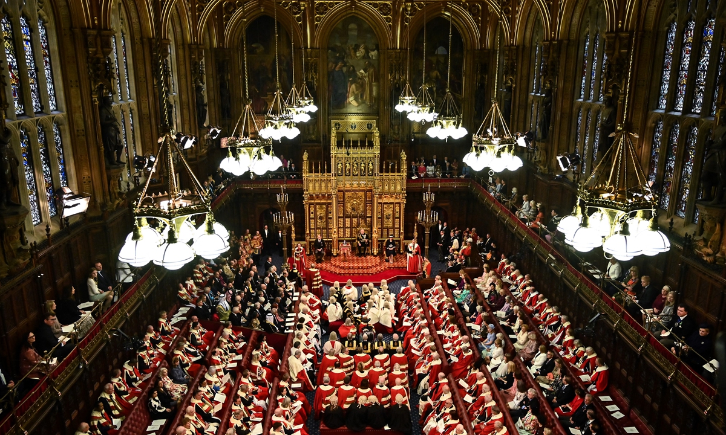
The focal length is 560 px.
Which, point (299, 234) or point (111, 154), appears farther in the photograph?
point (299, 234)

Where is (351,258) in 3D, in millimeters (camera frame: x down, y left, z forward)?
(1645, 468, 22172)

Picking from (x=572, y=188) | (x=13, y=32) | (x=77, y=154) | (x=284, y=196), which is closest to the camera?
(x=13, y=32)

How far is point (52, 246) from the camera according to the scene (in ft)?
37.7

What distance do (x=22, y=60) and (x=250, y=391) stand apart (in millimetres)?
8233

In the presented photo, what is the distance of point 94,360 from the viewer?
35.1ft

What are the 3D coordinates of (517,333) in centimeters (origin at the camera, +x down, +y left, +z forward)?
(297, -394, 1425)

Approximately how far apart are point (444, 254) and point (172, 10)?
1359 cm

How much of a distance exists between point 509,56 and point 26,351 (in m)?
18.8

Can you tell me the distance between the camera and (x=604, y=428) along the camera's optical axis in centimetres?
996

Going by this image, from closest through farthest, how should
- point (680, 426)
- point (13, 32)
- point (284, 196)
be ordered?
point (680, 426)
point (13, 32)
point (284, 196)

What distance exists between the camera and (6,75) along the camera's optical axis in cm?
1084

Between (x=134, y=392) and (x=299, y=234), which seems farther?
(x=299, y=234)

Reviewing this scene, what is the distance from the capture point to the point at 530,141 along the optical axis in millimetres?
19312

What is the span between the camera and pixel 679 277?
11695 mm

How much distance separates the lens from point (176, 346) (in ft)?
41.6

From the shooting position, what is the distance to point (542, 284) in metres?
16.4

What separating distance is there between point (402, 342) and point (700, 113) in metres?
8.87

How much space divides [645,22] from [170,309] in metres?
14.5

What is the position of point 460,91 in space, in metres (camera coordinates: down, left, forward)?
(-5.94, -4.57, 26.28)

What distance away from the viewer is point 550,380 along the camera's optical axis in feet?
38.4

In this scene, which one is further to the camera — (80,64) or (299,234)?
(299,234)

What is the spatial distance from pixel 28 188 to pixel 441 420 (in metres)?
9.66
